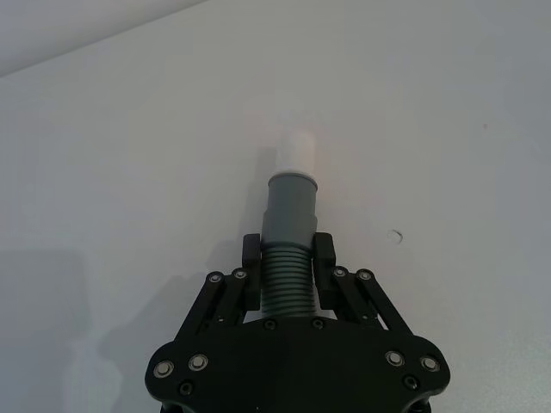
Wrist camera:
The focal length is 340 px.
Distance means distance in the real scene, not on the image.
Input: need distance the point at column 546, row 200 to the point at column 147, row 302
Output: 0.216 metres
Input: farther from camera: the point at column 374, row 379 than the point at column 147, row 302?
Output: no
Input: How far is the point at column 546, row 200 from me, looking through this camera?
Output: 0.178 metres
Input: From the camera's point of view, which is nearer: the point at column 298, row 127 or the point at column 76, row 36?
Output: the point at column 298, row 127
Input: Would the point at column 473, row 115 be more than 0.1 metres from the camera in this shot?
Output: yes
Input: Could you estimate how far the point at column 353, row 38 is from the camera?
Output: 0.241 metres
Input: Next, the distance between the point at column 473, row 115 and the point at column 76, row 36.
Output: 0.297 metres
